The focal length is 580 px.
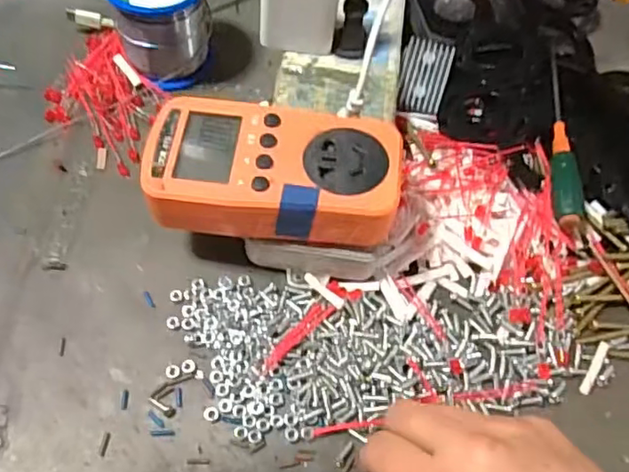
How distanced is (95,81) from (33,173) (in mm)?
77

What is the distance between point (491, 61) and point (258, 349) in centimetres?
25.8

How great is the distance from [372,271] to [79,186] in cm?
18.6

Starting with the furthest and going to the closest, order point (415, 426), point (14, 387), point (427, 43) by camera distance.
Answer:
1. point (427, 43)
2. point (14, 387)
3. point (415, 426)

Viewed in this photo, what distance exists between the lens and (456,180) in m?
0.362

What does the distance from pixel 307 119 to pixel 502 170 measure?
0.134 metres

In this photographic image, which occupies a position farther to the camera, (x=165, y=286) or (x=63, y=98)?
(x=63, y=98)

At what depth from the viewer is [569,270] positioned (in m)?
0.345

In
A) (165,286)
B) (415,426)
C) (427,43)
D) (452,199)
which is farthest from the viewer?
(427,43)

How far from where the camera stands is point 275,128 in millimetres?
302

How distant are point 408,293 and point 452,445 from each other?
11.5 cm

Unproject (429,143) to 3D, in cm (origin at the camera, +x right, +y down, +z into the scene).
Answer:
(7.2, -5.7, 37.8)

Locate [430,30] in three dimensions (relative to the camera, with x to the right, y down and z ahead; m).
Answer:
(0.080, -0.143, 0.430)

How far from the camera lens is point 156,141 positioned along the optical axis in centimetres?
29.3

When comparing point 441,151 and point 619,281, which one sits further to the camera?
point 441,151

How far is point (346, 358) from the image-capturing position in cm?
30.0

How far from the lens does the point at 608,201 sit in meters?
0.363

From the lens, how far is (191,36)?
0.395 m

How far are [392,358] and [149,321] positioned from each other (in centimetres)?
13.3

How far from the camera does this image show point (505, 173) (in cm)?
36.5

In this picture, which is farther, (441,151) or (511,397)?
(441,151)

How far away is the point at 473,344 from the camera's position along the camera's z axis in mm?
316

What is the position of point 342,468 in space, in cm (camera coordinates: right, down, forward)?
(1.4, 11.6, 27.7)
